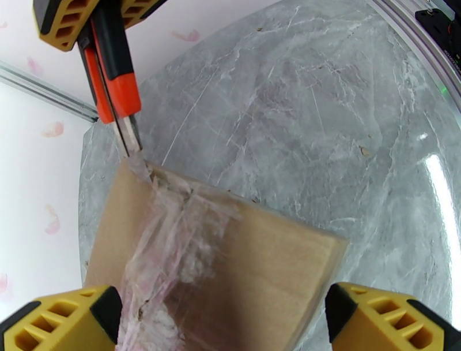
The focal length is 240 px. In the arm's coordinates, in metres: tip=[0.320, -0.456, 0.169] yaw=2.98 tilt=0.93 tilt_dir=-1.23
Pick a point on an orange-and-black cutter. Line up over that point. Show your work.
Orange-and-black cutter: pixel (112, 75)
Going straight down, the gripper lands at: (312, 269)
Gap right in the image ≈ -0.032 m
Gap up in the image ≈ 0.093 m
Image right, in the arm's axes = (cos(yaw), sin(yaw)) = (cos(2.98), sin(2.98)) = (-0.987, 0.161)
Image up, in the arm's axes = (-sin(yaw), cos(yaw)) = (-0.161, -0.987)
Move = gap right × image right + gap up × image up = -0.032 × (-0.987, 0.161) + 0.093 × (-0.161, -0.987) = (0.017, -0.097) m
Goal = tip + move = (0.320, -0.456) + (0.017, -0.097) = (0.337, -0.553) m
Length of the move = √(0.017² + (-0.097)²) = 0.098 m
Lined up to begin with (within 0.02 m)? 0.098 ≥ 0.02, so no
